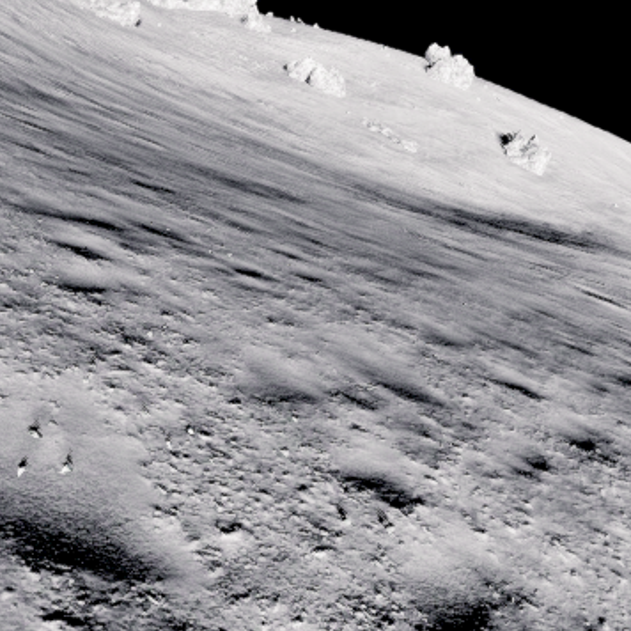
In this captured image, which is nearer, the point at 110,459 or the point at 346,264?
the point at 110,459

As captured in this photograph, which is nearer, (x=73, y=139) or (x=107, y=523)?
(x=107, y=523)

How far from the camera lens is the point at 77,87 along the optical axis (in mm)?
21643

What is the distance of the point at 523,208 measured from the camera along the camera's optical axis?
53.4 meters

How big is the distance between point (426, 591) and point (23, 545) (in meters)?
2.37

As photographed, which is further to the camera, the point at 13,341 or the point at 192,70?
the point at 192,70

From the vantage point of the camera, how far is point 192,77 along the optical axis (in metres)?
47.7

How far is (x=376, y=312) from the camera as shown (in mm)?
8368

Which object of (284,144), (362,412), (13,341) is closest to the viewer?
(13,341)

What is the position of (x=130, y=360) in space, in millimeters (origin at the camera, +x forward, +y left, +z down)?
(4402, 1506, 360)

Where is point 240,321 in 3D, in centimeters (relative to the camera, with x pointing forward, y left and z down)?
(605, 84, 6)

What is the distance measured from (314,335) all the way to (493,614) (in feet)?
11.3

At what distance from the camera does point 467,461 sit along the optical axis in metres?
5.33

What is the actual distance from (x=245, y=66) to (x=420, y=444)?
61243mm

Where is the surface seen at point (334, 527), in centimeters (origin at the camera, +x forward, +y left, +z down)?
(373, -9, 137)

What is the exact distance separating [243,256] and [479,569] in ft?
18.4

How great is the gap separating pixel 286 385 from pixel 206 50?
204 ft

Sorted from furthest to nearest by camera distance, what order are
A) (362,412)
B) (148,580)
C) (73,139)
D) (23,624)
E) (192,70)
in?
1. (192,70)
2. (73,139)
3. (362,412)
4. (148,580)
5. (23,624)

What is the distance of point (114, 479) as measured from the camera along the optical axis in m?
3.21

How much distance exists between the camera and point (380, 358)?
6.74 meters

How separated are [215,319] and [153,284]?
0.85 m

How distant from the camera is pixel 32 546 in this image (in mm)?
2582

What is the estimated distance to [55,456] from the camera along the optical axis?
3146 millimetres
